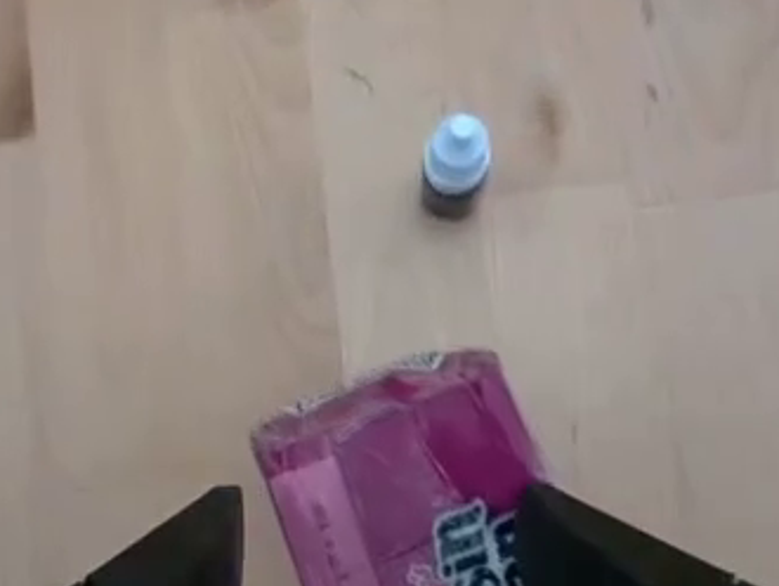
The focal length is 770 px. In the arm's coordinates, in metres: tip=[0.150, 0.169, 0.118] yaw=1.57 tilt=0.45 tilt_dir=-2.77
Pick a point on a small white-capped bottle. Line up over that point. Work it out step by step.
Small white-capped bottle: pixel (454, 166)
Where the gripper would land: (381, 508)
Error right in the image ≈ 0.013 m
Error up in the image ≈ 0.081 m
Image right, in the arm's axes = (cos(yaw), sin(yaw)) = (cos(1.57), sin(1.57)) = (0.001, 1.000)
Image up, in the arm's axes = (-sin(yaw), cos(yaw)) = (-1.000, 0.001)
Move = error right · image right + error up · image up = 0.013 · (0.001, 1.000) + 0.081 · (-1.000, 0.001) = (-0.081, 0.013) m
New position = tip + move = (0.150, 0.169) + (-0.081, 0.013) = (0.069, 0.182) m
Length of the move = √((-0.081)² + 0.013²) = 0.082 m
Lined up before the move (within 0.02 m)? 0.082 ≥ 0.02, so no
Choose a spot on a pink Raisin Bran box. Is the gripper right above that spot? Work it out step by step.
Pink Raisin Bran box: pixel (437, 575)
Where the gripper would land: (381, 508)
Error right in the image ≈ 0.008 m
Error up in the image ≈ -0.010 m
Image right, in the arm's axes = (cos(yaw), sin(yaw)) = (cos(1.57), sin(1.57)) = (0.001, 1.000)
Image up, in the arm's axes = (-sin(yaw), cos(yaw)) = (-1.000, 0.001)
Move = error right · image right + error up · image up = 0.008 · (0.001, 1.000) + (-0.010) · (-1.000, 0.001) = (0.010, 0.008) m
New position = tip + move = (0.150, 0.169) + (0.010, 0.008) = (0.160, 0.177) m
Length of the move = √(0.010² + 0.008²) = 0.013 m
Lined up (within 0.02 m)? 0.013 < 0.02, so yes
